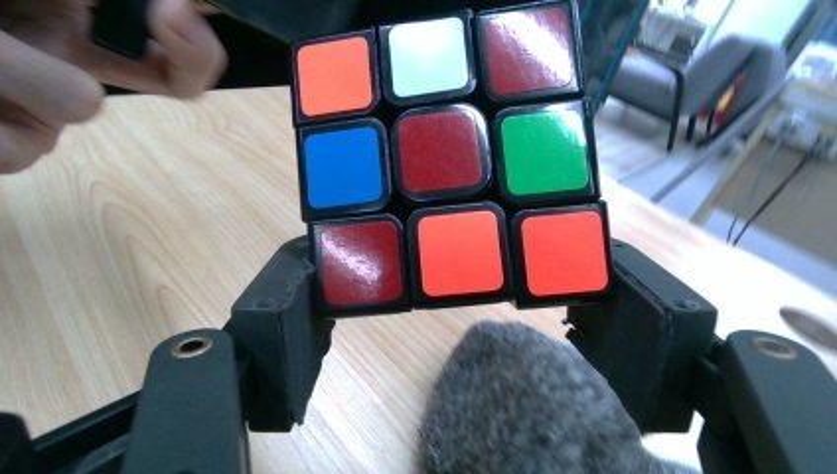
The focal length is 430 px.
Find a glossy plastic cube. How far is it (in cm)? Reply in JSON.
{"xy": [449, 160], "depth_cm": 8.1}
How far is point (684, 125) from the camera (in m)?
3.188
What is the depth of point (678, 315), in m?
0.066
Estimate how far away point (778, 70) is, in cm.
279.0
